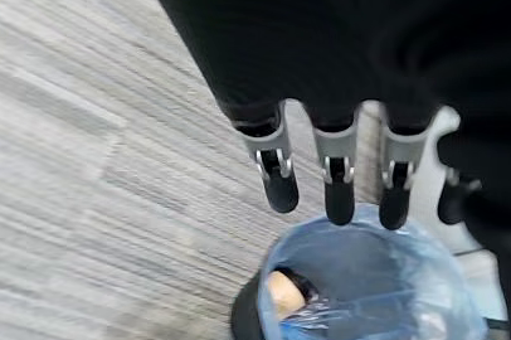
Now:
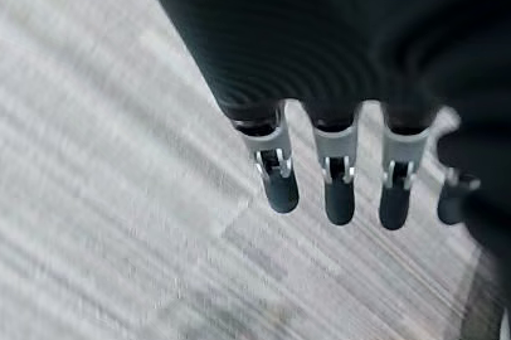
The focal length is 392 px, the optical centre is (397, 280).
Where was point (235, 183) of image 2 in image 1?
[96, 120]
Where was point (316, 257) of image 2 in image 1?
[213, 180]
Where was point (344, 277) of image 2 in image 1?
[248, 194]
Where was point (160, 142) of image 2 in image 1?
out of view
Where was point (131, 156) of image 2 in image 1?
out of view
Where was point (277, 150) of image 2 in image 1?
on the gripper
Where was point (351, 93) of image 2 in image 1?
on the gripper
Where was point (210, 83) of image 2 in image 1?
on the gripper
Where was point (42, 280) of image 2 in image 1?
out of view
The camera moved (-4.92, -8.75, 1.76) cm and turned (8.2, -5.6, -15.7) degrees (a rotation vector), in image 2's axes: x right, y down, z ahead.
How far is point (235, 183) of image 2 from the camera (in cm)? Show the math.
In image 1: (96, 120)
Lens distortion: small
Without the rotation = (96, 120) rotated by (-8.2, 5.6, 15.7) degrees = (207, 128)
Disparity in y = 128 - 183 = -55 px
Pixels from centre = 128 - 280 = -152 px
Depth = (focal length × move down - pixels from centre × move ahead) / disparity = (392 × (-8.75) - (-152) × 1.76) / (-55) = (-3430 - (-267.52)) / (-55) = -3162.48 / (-55) = 57.5 cm
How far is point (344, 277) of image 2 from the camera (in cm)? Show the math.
In image 1: (248, 194)
Lens distortion: small
Without the rotation = (248, 194) rotated by (-8.2, 5.6, 15.7) degrees = (313, 223)
Disparity in y = 223 - 277 = -54 px
Pixels from centre = 223 - 280 = -57 px
Depth = (focal length × move down - pixels from centre × move ahead) / disparity = (392 × (-8.75) - (-57) × 1.76) / (-54) = (-3430 - (-100.32)) / (-54) = -3329.68 / (-54) = 61.7 cm
